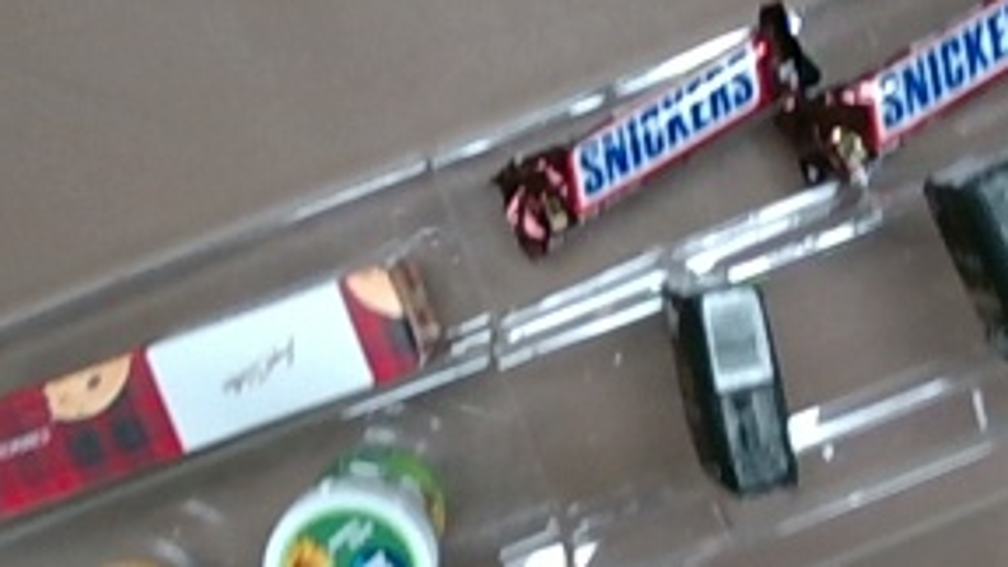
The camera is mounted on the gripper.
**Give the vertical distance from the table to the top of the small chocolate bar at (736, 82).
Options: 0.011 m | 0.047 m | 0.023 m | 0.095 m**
0.047 m

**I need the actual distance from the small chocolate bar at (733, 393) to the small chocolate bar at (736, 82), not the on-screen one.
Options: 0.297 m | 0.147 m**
0.147 m

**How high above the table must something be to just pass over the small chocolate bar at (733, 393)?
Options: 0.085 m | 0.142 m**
0.142 m

